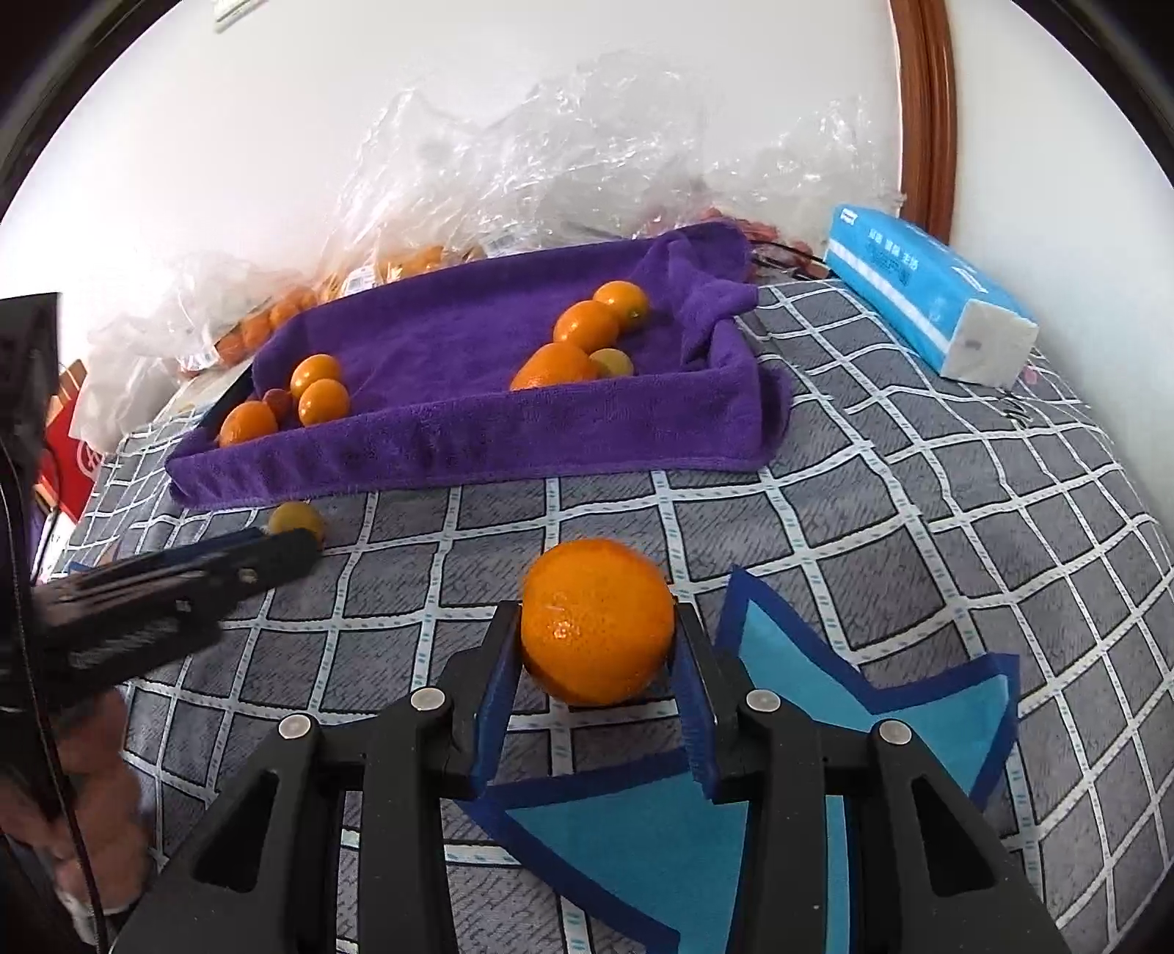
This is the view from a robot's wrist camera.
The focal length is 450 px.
farther one between the purple towel-lined tray and the glossy orange tangerine:
The purple towel-lined tray
width (the glossy orange tangerine):
1.4 inches
d(the purple towel-lined tray @ (470, 441), the glossy orange tangerine @ (596, 621)):
4.0 inches
